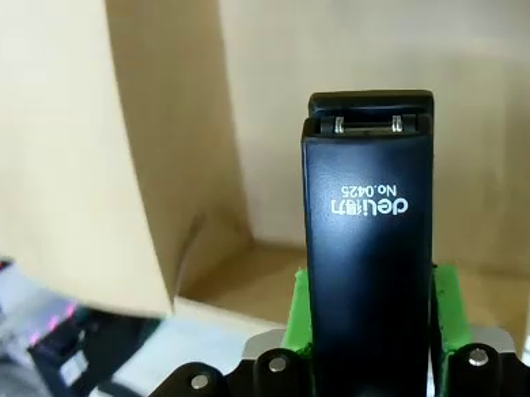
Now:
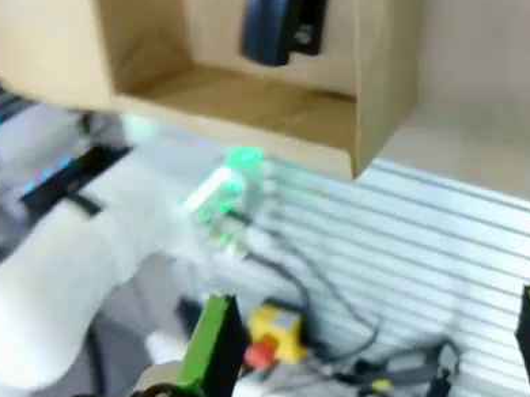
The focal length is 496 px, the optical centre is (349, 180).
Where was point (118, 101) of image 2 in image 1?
[181, 303]
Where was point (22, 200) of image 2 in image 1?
[29, 351]
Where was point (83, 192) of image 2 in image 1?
[118, 379]
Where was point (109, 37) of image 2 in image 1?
[161, 227]
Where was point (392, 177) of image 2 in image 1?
hidden
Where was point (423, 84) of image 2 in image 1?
out of view
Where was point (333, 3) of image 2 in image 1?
[434, 166]
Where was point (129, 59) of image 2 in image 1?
[187, 250]
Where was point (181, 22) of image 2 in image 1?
[237, 195]
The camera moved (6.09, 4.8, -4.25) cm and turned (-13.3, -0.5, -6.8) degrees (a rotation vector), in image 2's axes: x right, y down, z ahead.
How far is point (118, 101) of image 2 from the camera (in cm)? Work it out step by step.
In image 1: (181, 303)
Lens distortion: too large to triangulate
Depth by eye ≈ 30.2 cm
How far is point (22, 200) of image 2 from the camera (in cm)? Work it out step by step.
In image 1: (29, 351)
Lens distortion: too large to triangulate
Depth by eye ≈ 169.0 cm
